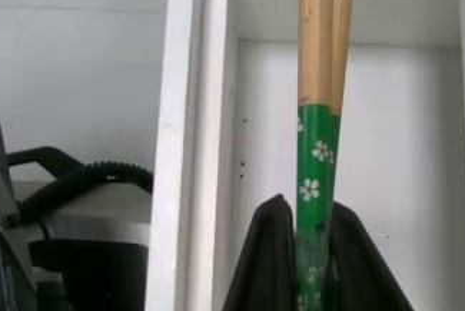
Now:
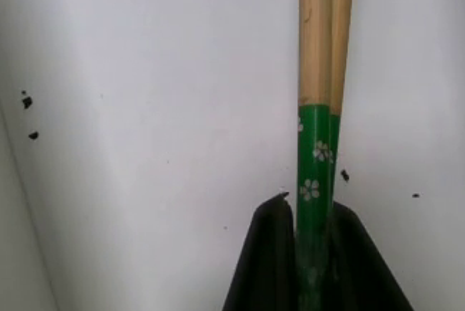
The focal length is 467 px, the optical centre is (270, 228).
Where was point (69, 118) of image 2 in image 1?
[262, 171]
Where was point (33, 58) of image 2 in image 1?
[255, 148]
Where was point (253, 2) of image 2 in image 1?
[341, 146]
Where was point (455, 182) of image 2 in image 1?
[407, 229]
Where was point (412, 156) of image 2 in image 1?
[391, 215]
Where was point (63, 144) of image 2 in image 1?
[257, 180]
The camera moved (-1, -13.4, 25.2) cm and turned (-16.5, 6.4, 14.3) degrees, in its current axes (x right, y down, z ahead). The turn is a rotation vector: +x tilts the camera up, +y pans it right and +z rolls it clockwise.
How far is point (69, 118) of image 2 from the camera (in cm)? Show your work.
Same point in image 1: (262, 171)
Lens distortion: small
Corrected for the turn = (262, 171) rotated by (16.5, -6.4, -14.3) degrees = (174, 36)
Disparity in x = 174 - 69 = 105 px
Pixels from centre = 174 - 270 = -96 px
Depth = (focal length · move right - pixels from centre · move ahead) / disparity = (467 · (-1) - (-96) · 25.2) / 105 = (-467 - (-2419.2)) / 105 = 1952.2 / 105 = 18.6 cm
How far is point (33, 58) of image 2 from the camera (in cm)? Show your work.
Same point in image 1: (255, 148)
Lens distortion: small
Corrected for the turn = (255, 148) rotated by (16.5, -6.4, -14.3) degrees = (159, 11)
Disparity in x = 159 - 33 = 126 px
Pixels from centre = 159 - 270 = -111 px
Depth = (focal length · move right - pixels from centre · move ahead) / disparity = (467 · (-1) - (-111) · 25.2) / 126 = (-467 - (-2797.2)) / 126 = 2330.2 / 126 = 18.5 cm
